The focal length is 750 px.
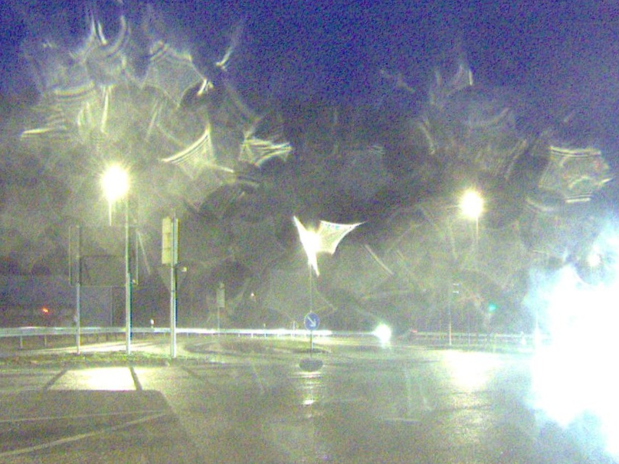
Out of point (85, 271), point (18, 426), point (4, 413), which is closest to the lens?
point (18, 426)

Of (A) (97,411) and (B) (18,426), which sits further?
(A) (97,411)

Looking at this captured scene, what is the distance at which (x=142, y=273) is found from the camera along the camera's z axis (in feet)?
62.5

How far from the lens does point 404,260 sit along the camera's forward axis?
36151 mm

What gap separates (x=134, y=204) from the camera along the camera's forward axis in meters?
19.6

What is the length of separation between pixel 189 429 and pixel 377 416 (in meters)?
2.52

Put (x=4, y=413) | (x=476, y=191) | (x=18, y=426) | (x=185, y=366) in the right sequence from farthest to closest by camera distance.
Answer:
1. (x=476, y=191)
2. (x=185, y=366)
3. (x=4, y=413)
4. (x=18, y=426)

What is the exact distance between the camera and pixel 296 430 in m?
8.47

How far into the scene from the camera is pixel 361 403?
10.5 metres

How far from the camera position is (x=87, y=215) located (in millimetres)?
19087

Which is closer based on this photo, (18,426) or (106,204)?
(18,426)

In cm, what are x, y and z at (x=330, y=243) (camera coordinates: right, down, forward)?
(64, 40, 2559)

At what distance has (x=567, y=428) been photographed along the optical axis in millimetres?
9154

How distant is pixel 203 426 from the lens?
827cm

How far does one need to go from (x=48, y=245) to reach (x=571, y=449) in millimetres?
14235

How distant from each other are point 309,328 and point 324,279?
5.32 ft

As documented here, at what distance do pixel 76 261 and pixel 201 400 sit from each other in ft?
32.0

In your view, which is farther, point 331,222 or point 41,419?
point 331,222

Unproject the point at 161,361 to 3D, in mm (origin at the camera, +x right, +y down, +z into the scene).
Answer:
(-3259, 2718, 16142)

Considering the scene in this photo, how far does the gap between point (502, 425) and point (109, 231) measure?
41.5 ft

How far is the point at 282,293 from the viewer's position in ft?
83.4

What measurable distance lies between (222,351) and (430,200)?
1799cm

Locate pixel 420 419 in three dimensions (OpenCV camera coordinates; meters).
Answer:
(1.37, 2.25, 9.51)
